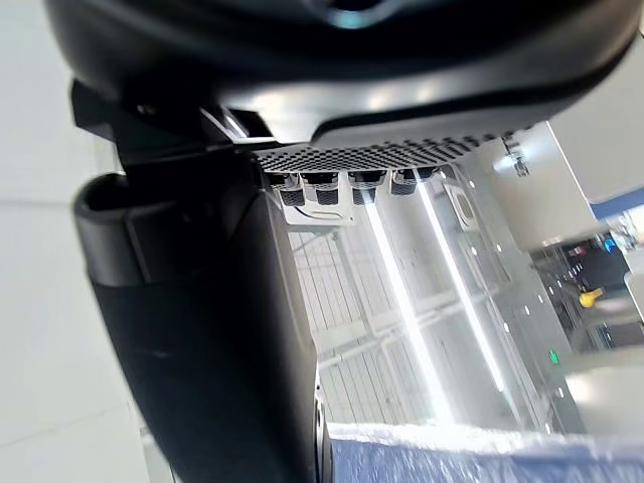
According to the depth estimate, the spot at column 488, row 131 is 6.6cm from the camera.
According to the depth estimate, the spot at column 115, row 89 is 4.7cm from the camera.
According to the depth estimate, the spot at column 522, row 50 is 4.3cm from the camera.
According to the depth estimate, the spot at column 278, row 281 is 6.5cm from the camera.
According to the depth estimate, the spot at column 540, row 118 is 6.0cm from the camera.
